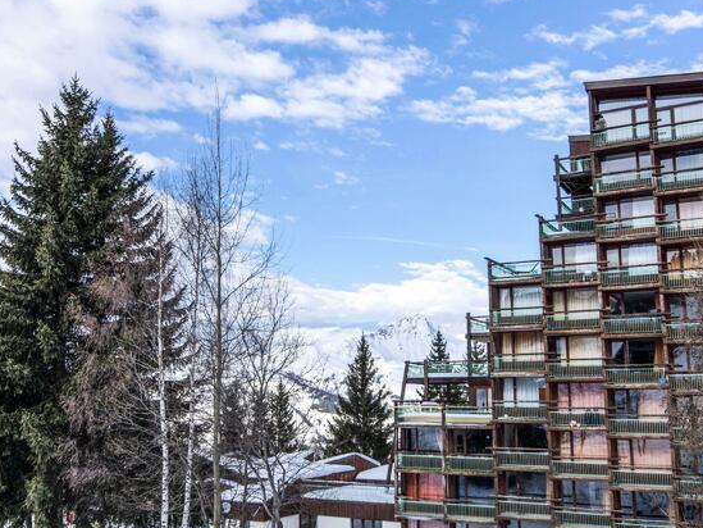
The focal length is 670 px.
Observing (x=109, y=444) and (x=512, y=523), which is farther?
(x=512, y=523)

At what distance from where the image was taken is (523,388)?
34936mm

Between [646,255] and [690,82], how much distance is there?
8.42m

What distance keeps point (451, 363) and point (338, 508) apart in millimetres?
11112

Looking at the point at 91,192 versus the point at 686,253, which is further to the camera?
the point at 686,253

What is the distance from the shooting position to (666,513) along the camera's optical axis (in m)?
29.4

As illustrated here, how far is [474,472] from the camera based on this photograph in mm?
34348

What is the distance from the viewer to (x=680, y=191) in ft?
101

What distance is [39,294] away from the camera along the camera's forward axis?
21.4 m

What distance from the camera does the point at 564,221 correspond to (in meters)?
34.1

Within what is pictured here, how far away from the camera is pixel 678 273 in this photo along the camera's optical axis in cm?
3032

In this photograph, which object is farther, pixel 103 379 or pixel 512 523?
pixel 512 523

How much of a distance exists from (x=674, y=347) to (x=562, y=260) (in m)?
6.72

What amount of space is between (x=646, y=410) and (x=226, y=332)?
23.0m

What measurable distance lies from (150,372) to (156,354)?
1.95ft

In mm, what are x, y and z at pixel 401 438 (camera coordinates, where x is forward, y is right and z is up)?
(37214, 2780, -9766)

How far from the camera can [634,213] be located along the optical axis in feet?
108

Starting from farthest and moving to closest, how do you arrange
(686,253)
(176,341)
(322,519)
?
1. (322,519)
2. (686,253)
3. (176,341)

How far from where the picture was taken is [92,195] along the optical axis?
22326 millimetres

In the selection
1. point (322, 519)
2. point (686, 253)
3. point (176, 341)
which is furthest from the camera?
point (322, 519)

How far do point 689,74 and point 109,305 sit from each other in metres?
27.9

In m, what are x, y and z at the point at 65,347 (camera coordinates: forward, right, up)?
(21.68, -9.35, -2.75)

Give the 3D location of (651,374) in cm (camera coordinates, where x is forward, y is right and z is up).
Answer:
(3043, 1358, -503)
